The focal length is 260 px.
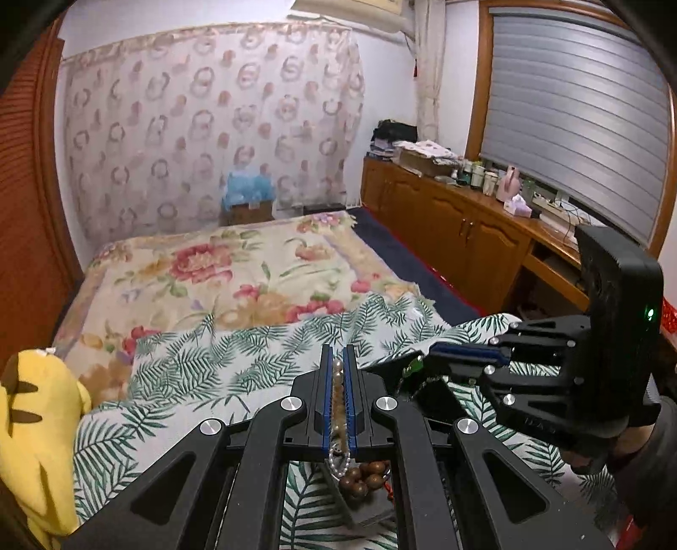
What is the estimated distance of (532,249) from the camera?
3.290ft

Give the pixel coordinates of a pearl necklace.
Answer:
[339,394]

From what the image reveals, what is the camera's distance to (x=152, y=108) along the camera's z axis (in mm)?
1065

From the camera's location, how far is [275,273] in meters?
0.925

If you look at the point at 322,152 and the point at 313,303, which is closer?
the point at 313,303

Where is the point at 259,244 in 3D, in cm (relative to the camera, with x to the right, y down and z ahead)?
(-34.0, -18.9, 108.1)

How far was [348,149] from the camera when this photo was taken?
189.7cm

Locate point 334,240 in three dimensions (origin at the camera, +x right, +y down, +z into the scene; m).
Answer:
(-0.017, -0.215, 1.166)

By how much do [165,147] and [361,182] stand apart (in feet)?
5.339

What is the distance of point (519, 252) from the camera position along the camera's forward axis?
1056mm

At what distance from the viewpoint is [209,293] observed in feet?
2.572

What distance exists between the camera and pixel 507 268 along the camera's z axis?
113.6 centimetres

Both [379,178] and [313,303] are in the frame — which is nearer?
[313,303]

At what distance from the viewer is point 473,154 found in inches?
60.33

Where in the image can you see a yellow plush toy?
(34, 440)

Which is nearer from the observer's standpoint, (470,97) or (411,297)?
(411,297)

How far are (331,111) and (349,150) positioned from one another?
1.228 ft

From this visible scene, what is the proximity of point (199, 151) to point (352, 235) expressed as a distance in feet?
4.110

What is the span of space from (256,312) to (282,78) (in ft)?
5.513
